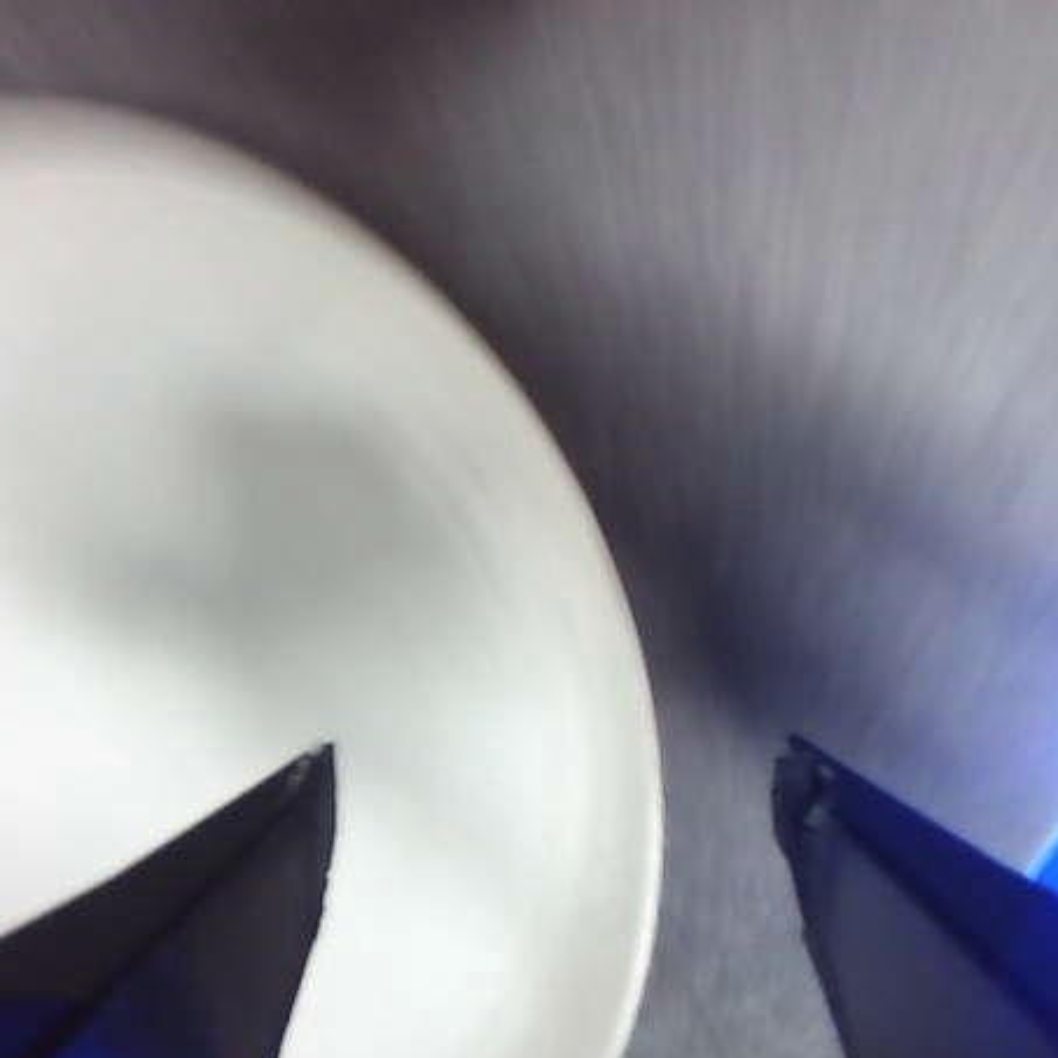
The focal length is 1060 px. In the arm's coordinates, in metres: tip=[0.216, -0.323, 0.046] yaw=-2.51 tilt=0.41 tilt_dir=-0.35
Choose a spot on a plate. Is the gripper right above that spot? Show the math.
Plate: pixel (148, 536)
Going straight down, the gripper lands at: (601, 738)
Gap right in the picture ≈ -0.072 m
Gap up in the picture ≈ 0.030 m
Picture right, in the arm's axes = (cos(yaw), sin(yaw)) = (cos(-2.51), sin(-2.51)) = (-0.807, -0.590)
Picture up, in the arm's axes = (-sin(yaw), cos(yaw)) = (0.590, -0.807)
Move = gap right × picture right + gap up × picture up = -0.072 × (-0.807, -0.590) + 0.030 × (0.590, -0.807) = (0.076, 0.018) m
Goal = tip + move = (0.216, -0.323) + (0.076, 0.018) = (0.292, -0.305) m
Distance to move = √(0.076² + 0.018²) = 0.078 m
Lined up (within 0.02 m)? 0.078 ≥ 0.02, so no
